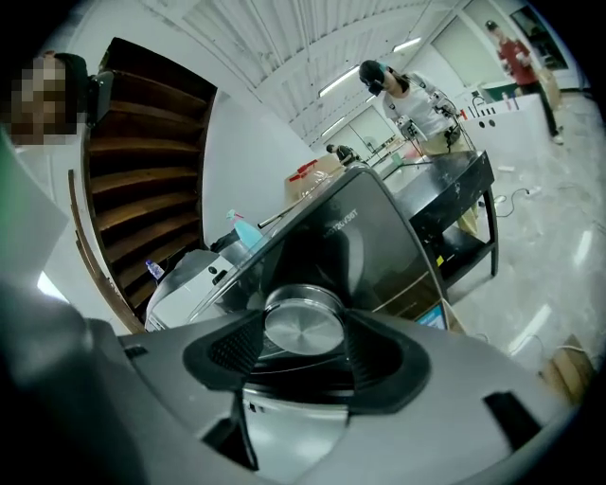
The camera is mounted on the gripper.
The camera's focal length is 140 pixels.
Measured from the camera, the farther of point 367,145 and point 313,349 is point 367,145.
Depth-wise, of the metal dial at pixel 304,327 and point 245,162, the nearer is the metal dial at pixel 304,327.
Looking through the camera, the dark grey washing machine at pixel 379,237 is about 8.5 cm away.
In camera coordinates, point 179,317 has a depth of 48.0 cm.
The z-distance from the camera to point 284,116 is 279.0 cm.
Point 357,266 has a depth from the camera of 9.2 cm.
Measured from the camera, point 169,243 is 131.4 cm away.
